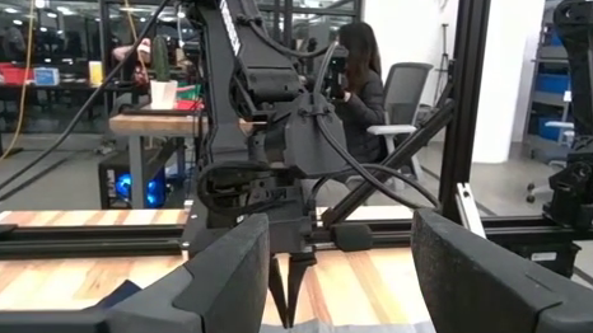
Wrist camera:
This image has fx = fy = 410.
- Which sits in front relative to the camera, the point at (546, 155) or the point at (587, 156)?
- The point at (587, 156).
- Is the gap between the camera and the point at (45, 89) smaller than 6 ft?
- No.
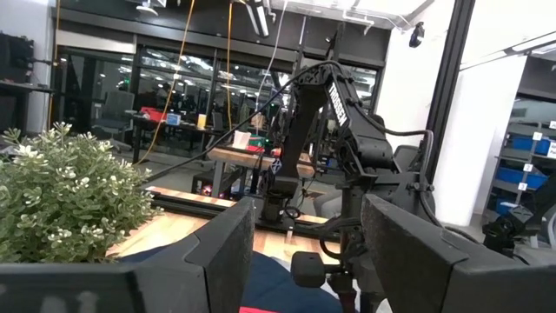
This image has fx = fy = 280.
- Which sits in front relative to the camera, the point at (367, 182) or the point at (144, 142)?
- The point at (367, 182).
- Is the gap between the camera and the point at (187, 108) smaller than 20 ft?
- Yes.
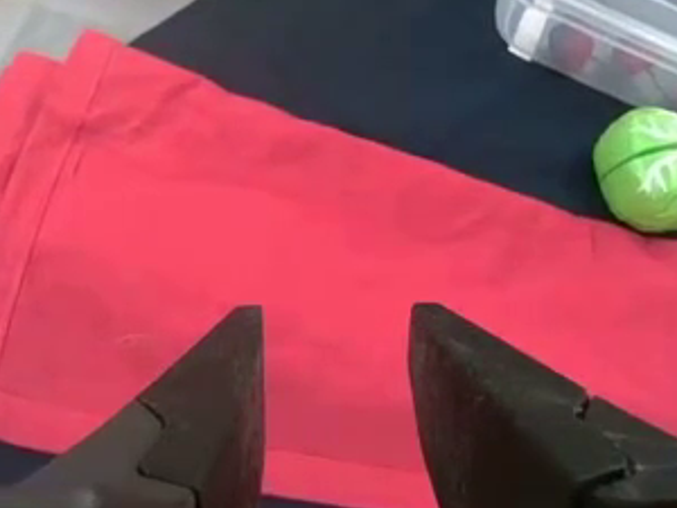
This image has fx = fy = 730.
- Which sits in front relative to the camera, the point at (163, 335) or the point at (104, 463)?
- The point at (104, 463).
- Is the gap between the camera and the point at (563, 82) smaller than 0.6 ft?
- No.
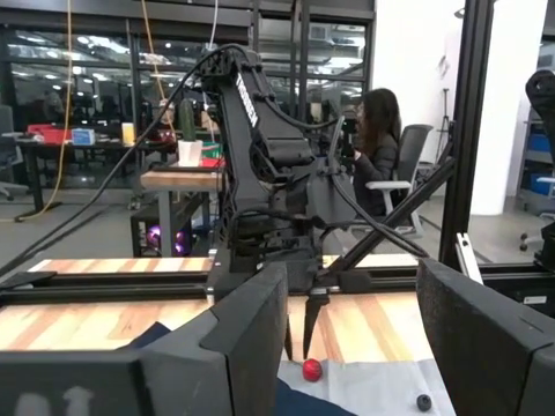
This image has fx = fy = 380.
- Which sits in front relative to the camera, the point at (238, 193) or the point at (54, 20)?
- The point at (238, 193).
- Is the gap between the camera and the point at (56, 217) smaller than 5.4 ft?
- No.
